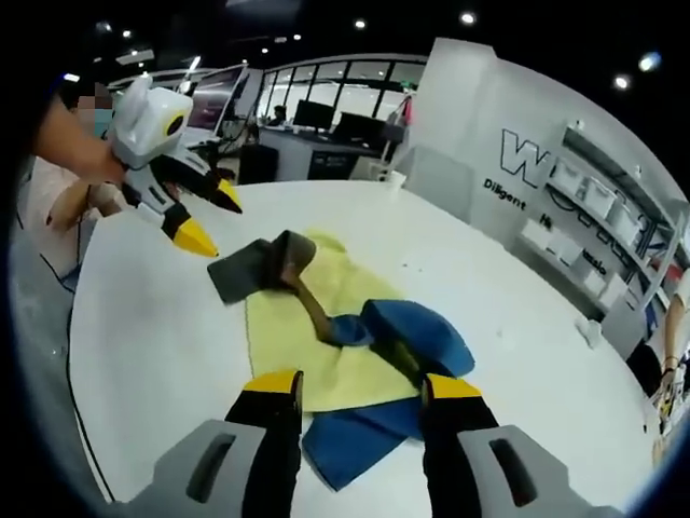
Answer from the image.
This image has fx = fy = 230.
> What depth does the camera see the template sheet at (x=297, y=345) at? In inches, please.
9.2 in
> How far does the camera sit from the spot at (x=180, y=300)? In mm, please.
225 mm
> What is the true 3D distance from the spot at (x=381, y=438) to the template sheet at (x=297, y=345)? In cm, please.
13.2 cm
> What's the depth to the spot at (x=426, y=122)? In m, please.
2.092 m
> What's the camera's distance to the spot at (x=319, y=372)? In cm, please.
20.8 cm
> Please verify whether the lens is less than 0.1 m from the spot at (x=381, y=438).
no
